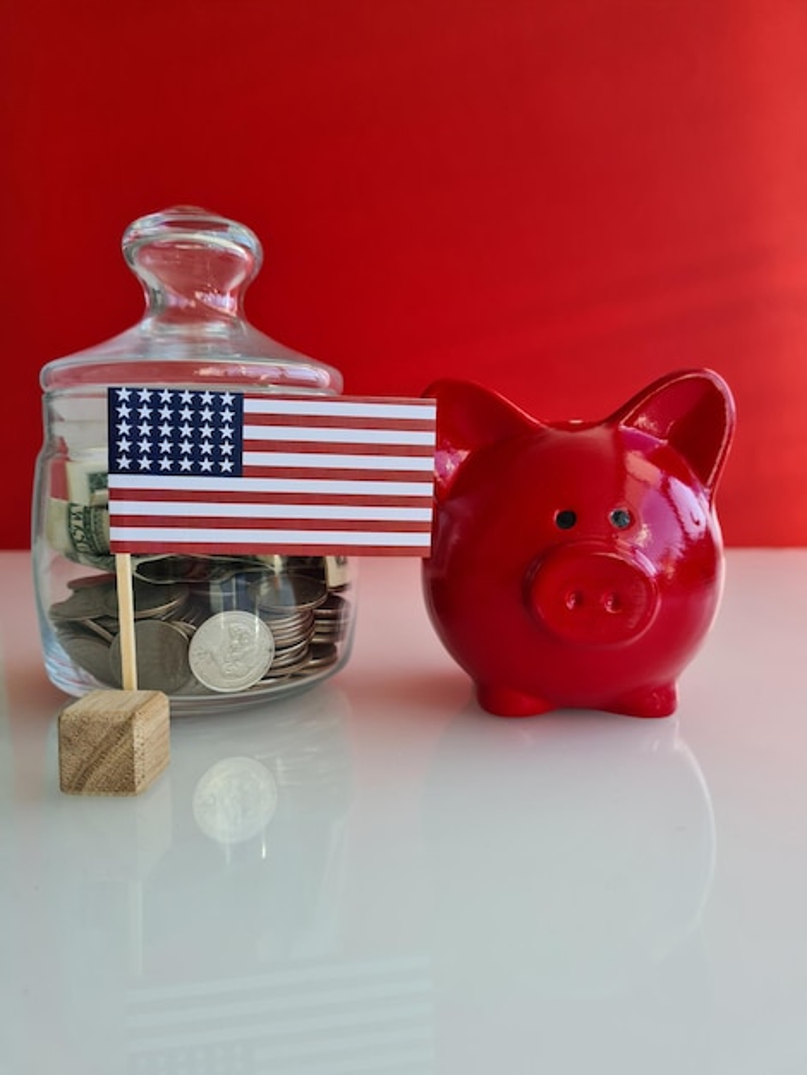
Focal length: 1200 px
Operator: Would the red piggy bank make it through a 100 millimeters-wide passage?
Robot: yes
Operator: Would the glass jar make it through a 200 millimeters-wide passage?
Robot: yes
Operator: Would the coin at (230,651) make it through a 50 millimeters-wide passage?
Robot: yes
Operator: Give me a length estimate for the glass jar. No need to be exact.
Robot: Roughly 145 millimeters.
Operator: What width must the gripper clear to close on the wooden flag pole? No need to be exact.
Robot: 4 millimeters wide.
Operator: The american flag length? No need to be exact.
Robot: Roughly 89 millimeters at its longest.
